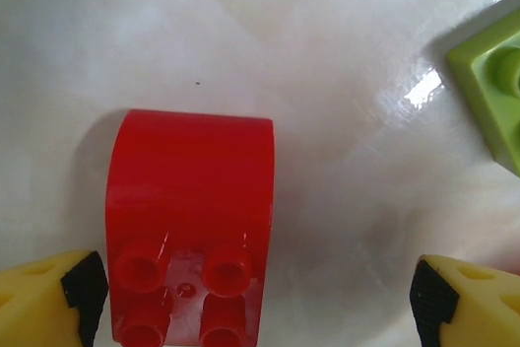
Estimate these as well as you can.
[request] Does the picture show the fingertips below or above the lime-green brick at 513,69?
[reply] below
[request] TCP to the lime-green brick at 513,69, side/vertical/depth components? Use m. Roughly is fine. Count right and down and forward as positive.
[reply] (0.05, -0.05, 0.00)
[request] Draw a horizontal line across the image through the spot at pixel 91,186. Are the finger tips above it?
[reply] no
